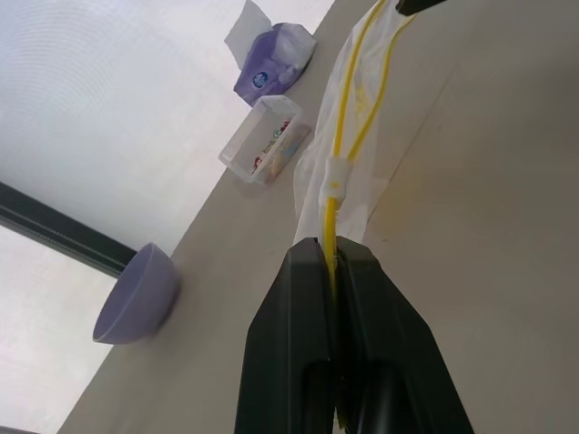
From the camera's viewpoint, the farther of the point at (x=430, y=70) and the point at (x=40, y=383) is the point at (x=40, y=383).
Straight-line distance, the point at (x=97, y=74) to the point at (x=40, y=383): 25.8 inches.
From the viewpoint of this photo, the point at (x=182, y=192) is 32.2 inches away.
The estimated depth of the point at (x=165, y=118) from the camera is 30.1 inches.
From the camera's viewpoint, the closer of the point at (x=236, y=141) and the point at (x=97, y=74) is the point at (x=236, y=141).
From the viewpoint of this photo, the point at (x=142, y=21) is 27.4 inches away.
